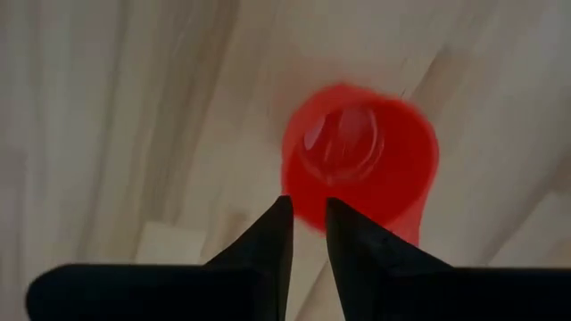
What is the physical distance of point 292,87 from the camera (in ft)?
0.523

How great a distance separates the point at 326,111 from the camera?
0.509 feet

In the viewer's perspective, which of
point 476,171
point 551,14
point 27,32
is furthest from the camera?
point 476,171

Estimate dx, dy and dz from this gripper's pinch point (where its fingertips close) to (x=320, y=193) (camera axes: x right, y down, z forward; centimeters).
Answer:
(0.9, -0.1, 5.8)

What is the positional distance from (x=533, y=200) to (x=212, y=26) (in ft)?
0.831

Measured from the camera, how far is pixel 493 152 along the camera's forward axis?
193 millimetres

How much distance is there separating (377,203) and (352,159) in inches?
1.22

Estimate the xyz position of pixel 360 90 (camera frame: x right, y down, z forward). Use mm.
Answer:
(41, -41, 163)

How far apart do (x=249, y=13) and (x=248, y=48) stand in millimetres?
16

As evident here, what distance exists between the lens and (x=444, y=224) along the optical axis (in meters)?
0.217

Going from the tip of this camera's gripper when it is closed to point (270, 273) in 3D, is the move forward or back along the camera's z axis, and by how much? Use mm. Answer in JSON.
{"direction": "back", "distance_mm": 57}

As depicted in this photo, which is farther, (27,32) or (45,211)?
(45,211)

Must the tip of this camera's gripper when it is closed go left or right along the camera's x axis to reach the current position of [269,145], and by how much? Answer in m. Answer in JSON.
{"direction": "left", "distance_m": 0.021}

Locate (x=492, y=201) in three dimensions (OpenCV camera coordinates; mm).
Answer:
(152, 28, 212)

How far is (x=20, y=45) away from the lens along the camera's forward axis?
0.449 ft

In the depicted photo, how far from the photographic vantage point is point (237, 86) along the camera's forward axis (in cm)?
15.6

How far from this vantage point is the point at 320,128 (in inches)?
6.53

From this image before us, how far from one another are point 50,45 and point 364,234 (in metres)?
0.167

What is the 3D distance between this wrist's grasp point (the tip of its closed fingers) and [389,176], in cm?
7.5

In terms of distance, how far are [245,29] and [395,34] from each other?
7.9cm

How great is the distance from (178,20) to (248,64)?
3.9 cm

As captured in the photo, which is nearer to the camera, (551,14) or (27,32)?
(27,32)

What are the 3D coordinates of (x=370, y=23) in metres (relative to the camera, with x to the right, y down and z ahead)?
(0.043, -0.073, 0.149)

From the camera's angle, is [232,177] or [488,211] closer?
[232,177]

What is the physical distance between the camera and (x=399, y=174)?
6.31 inches

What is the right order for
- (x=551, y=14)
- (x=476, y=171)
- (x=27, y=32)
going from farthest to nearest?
(x=476, y=171)
(x=551, y=14)
(x=27, y=32)

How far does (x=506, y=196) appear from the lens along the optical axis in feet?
0.694
